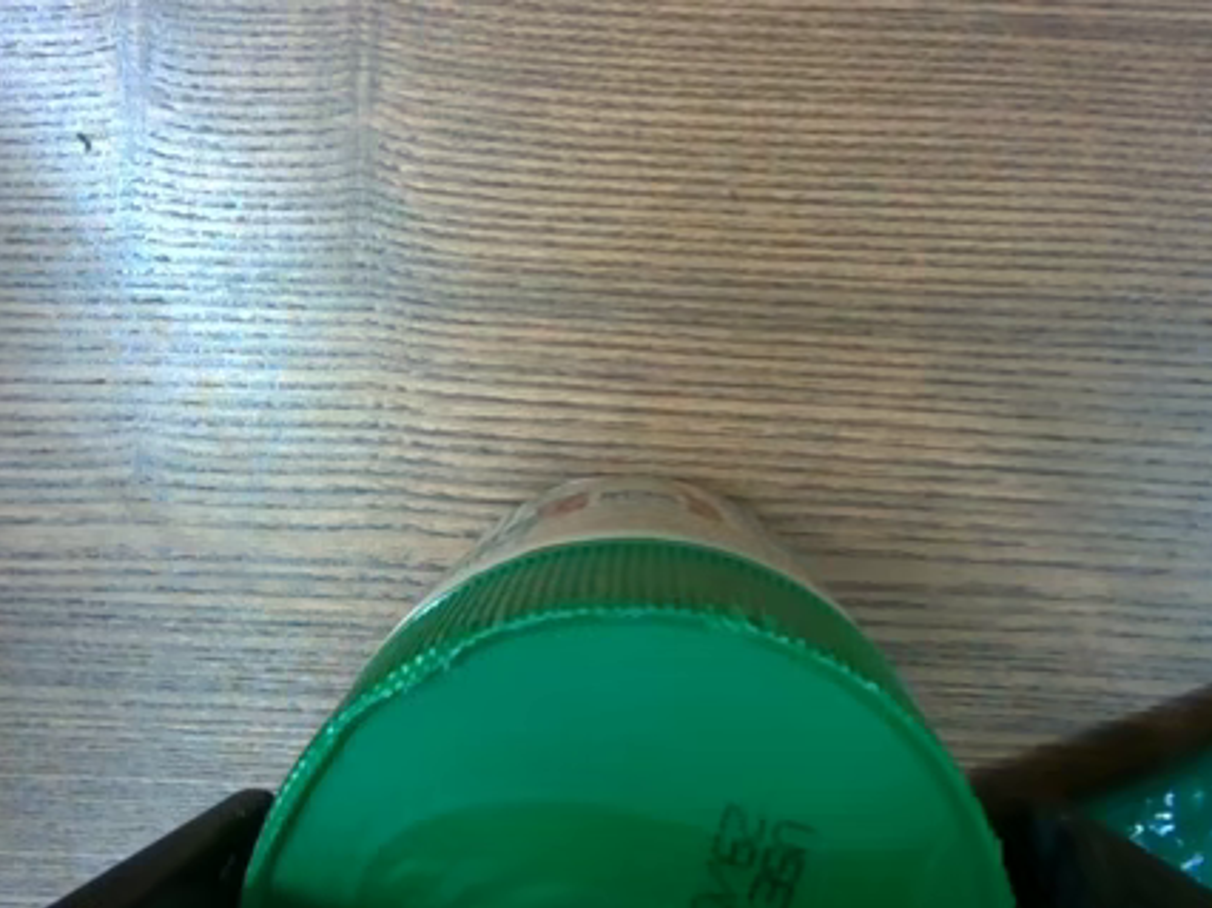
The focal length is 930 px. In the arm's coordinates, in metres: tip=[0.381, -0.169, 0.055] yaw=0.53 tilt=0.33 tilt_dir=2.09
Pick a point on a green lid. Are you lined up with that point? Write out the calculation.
Green lid: at (630, 824)
Where the gripper would land: (645, 840)
Offset right in the picture: about -0.001 m
Offset up in the picture: about 0.011 m
Picture right, in the arm's axes = (cos(yaw), sin(yaw)) = (cos(0.53), sin(0.53)) = (0.863, 0.506)
Picture up, in the arm's axes = (-sin(yaw), cos(yaw)) = (-0.506, 0.863)
Move = offset right * picture right + offset up * picture up = -0.001 * (0.863, 0.506) + 0.011 * (-0.506, 0.863) = (-0.006, 0.009) m
Target = tip + move = (0.381, -0.169) + (-0.006, 0.009) = (0.375, -0.160) m
Length of the move = sqrt((-0.006)^2 + 0.009^2) = 0.011 m
Lined up (within 0.02 m)? 0.011 < 0.02, so yes
